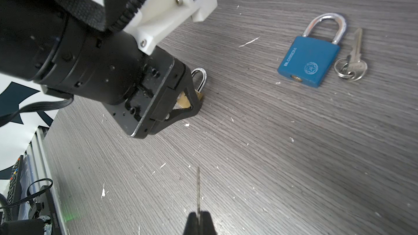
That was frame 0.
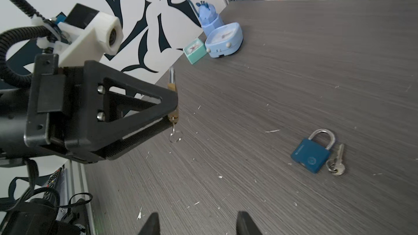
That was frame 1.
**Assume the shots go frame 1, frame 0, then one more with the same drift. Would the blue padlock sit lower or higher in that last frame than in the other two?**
higher

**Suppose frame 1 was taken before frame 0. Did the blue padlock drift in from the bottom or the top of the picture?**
the bottom

